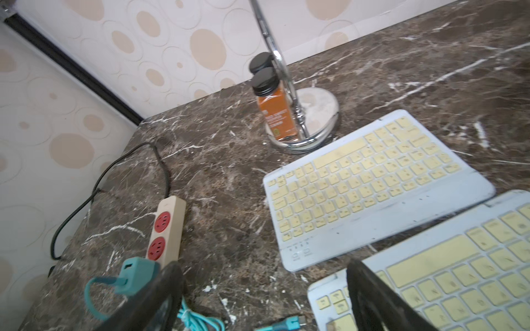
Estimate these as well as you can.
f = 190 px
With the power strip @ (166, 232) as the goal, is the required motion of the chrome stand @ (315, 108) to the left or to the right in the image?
Left
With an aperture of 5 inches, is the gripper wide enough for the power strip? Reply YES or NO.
YES
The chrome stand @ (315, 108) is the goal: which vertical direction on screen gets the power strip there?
Up
